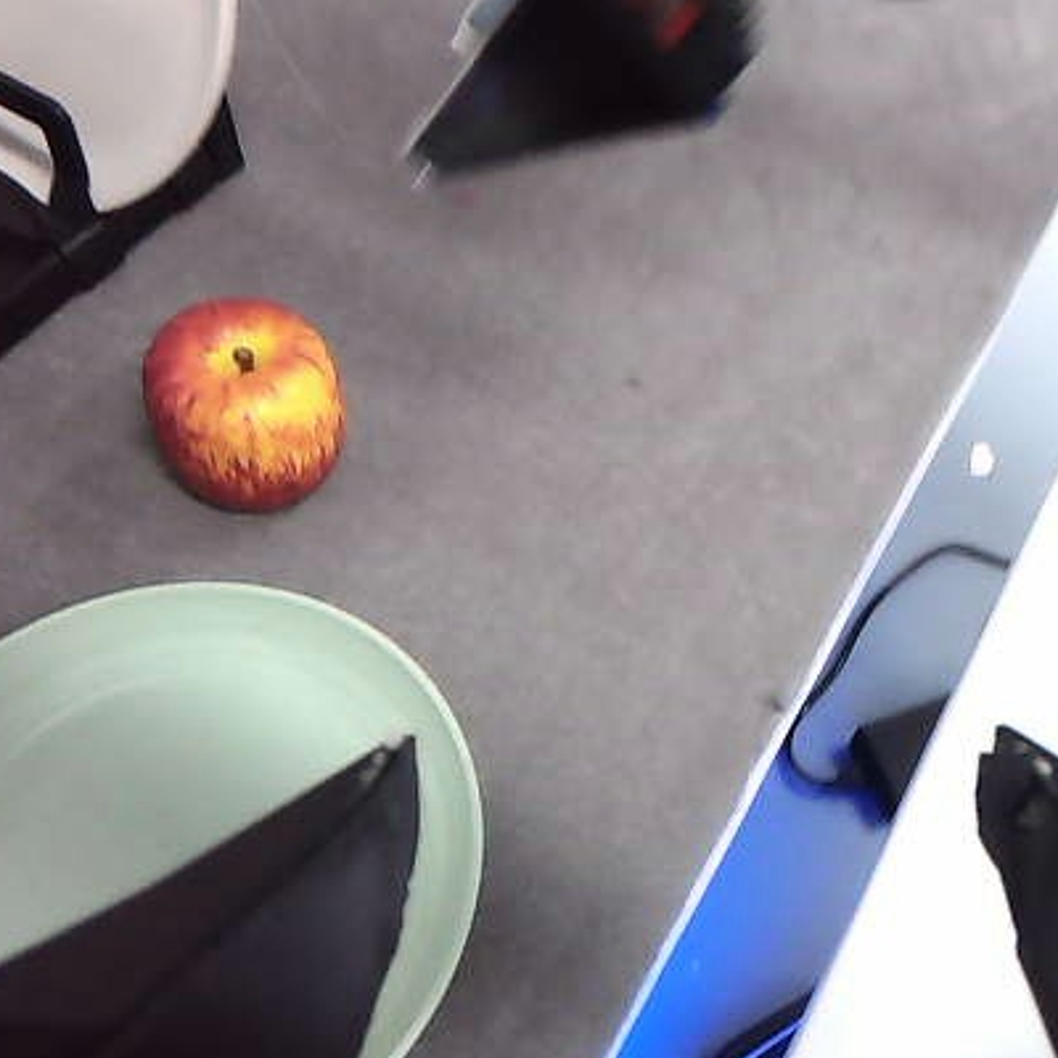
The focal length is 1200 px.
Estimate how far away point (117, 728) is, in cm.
42.1
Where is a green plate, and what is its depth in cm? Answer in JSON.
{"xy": [141, 723], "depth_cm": 42.4}
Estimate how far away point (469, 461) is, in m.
0.504
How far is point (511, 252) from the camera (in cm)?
56.9
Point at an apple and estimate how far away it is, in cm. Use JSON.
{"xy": [242, 374], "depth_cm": 43.6}
